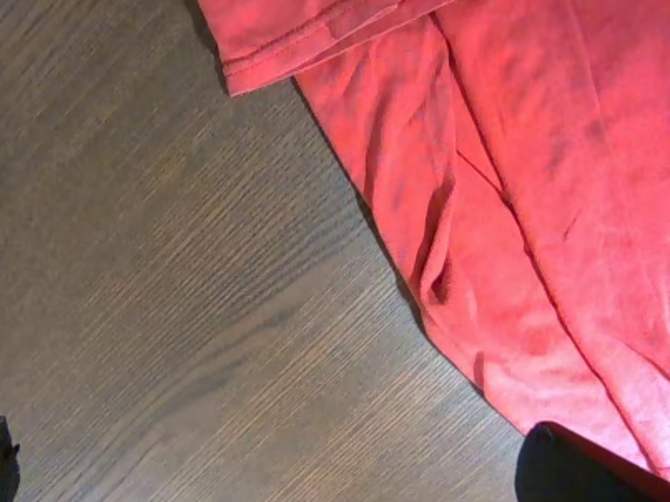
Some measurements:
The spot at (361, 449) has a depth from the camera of 30.8 centimetres.
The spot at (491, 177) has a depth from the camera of 28.2 centimetres.
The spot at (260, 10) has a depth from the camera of 24.0 centimetres.
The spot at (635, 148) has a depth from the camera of 28.9 centimetres.
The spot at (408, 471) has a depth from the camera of 31.5 centimetres.
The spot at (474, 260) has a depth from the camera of 28.9 centimetres.
